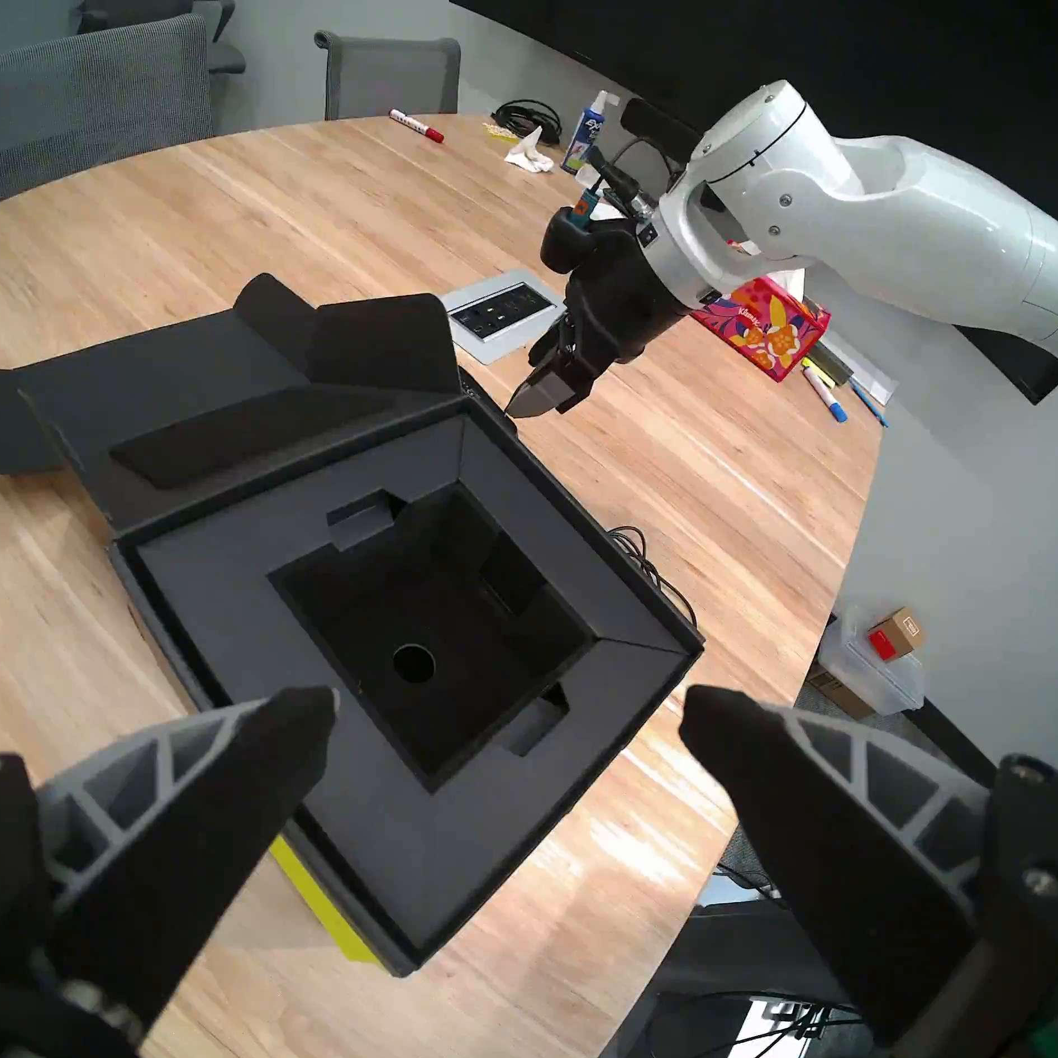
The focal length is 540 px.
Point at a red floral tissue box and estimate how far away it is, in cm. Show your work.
Location: (765, 321)
Edges: (737, 349), (784, 289)
Size in the image = √((784 - 737)² + (349 - 289)²) = 76 px
True size ≈ 12.0 cm
Distance = focal length · true size / size in the image = 540 · 12.0 / 76 = 85.3 cm
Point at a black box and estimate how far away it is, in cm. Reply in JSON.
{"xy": [347, 525], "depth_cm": 28.5}
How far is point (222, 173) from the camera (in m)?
0.670
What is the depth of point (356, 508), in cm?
28.6
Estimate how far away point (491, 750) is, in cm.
23.7
